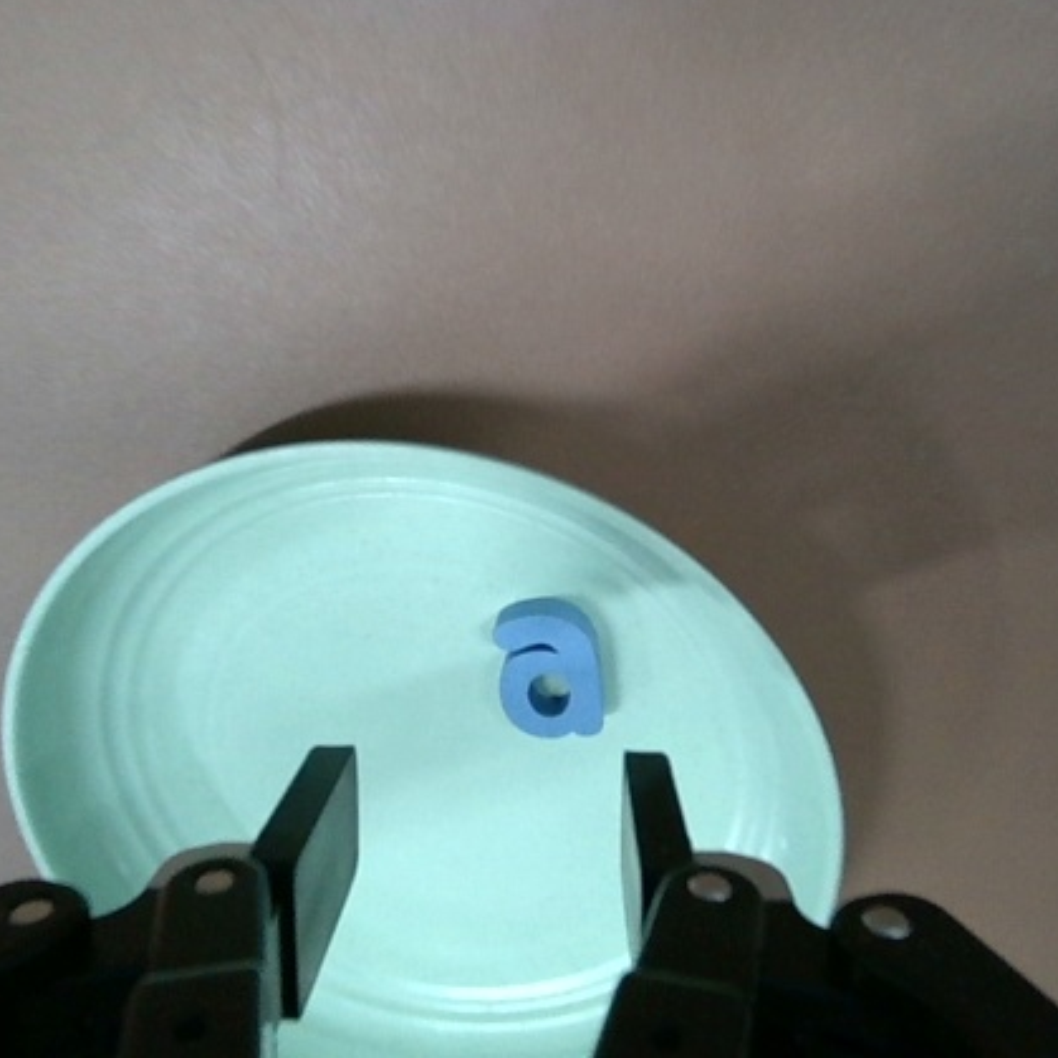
Input: How wide is the small blue foam letter where the fingers would close on it in inches? Reply in plain English.
Output: The real width of the small blue foam letter is roughly 0.9 inches.
Input: What distance separates the small blue foam letter from the camera in inches? Reply in plain English.
Output: The camera is separated from the small blue foam letter by 8.7 inches.
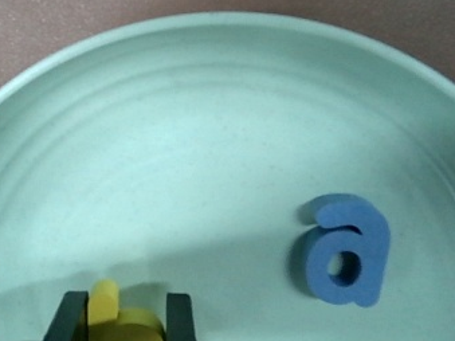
Input: What distance separates the small blue foam letter from the camera in inches? Reply in plain English.
Output: The camera is separated from the small blue foam letter by 6.1 inches.
